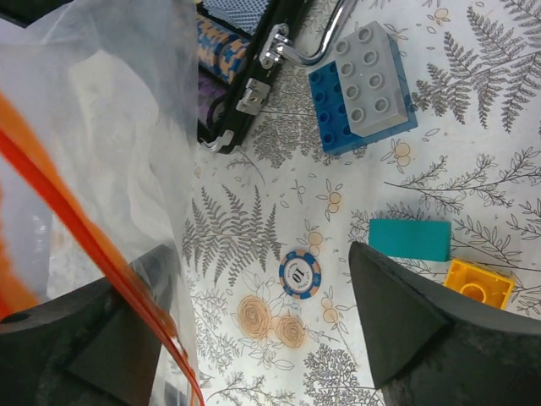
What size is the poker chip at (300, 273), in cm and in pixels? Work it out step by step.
True span ≈ 3.9 cm
Edges: (300, 250), (300, 299)
Span in pixels = 299 − 250 = 49 px
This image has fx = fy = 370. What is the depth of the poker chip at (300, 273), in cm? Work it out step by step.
Depth = focal length × true span / span in pixels = 370 × 3.9 / 49 = 29.4 cm
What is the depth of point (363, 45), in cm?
23.1
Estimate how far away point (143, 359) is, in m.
0.11
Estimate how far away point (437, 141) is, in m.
0.24
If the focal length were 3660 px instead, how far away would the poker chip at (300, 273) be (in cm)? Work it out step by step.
Depth = focal length × true span / span in pixels = 3660 × 3.9 / 49 = 291.3 cm
